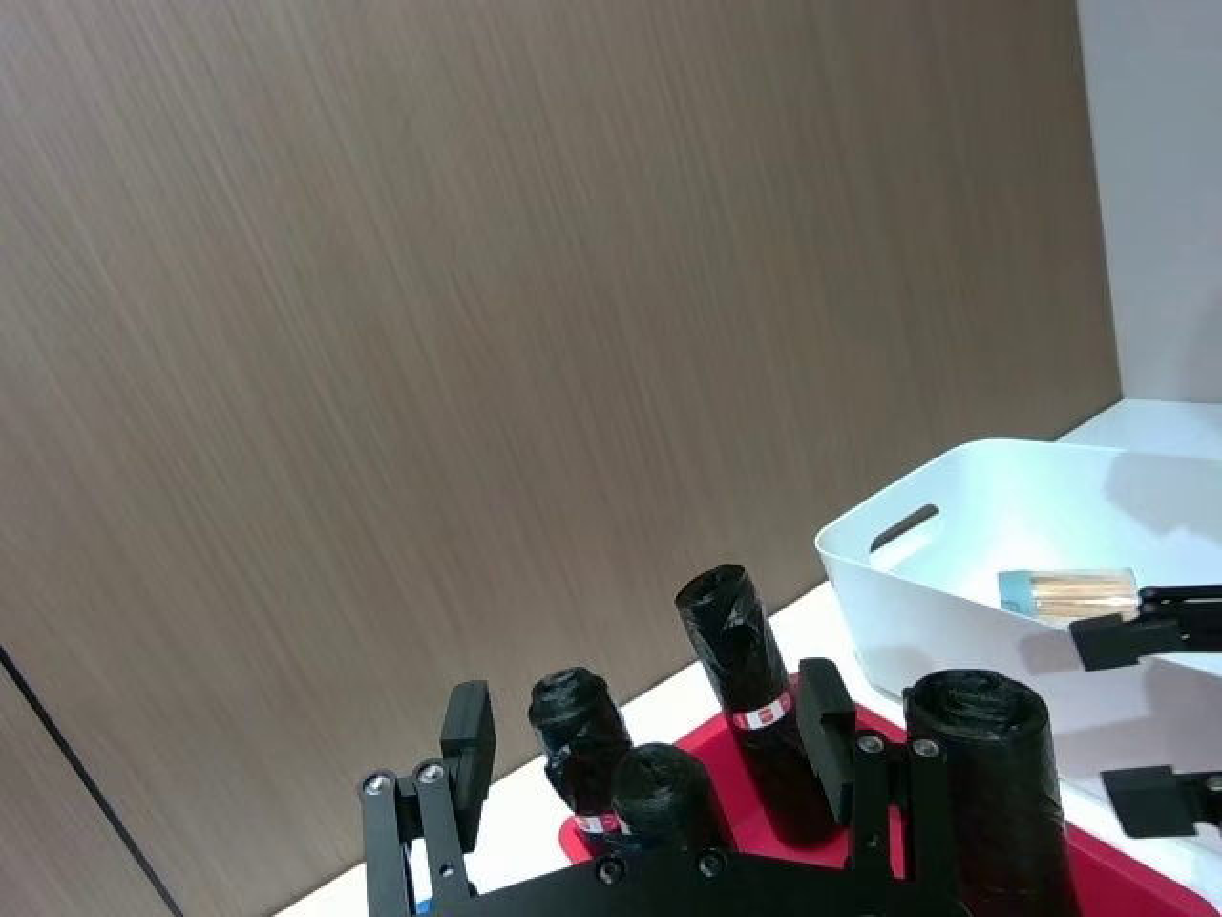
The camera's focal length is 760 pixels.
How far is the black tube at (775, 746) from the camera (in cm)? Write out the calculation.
True span ≈ 16.0 cm
Edge pixels: (705, 571), (814, 843)
Span in the image = sqrt((814 - 705)^2 + (843 - 571)^2) = 293 px
Distance from the camera = focal length * true span / span in the image = 760 * 16.0 / 293 = 41.5 cm
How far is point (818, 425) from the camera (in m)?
0.66
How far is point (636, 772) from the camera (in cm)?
28.2
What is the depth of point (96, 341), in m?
0.42
